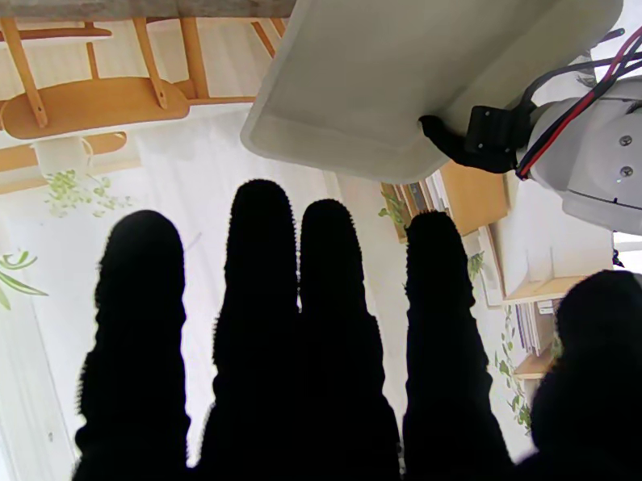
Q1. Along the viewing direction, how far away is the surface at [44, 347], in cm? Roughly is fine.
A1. About 43 cm

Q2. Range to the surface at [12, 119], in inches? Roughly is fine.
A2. About 18 in

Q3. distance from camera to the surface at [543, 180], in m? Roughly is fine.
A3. About 0.35 m

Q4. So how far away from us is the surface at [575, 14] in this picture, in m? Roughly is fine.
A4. About 0.31 m

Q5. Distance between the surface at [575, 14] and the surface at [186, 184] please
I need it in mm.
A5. About 407 mm

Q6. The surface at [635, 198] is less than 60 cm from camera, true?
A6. Yes

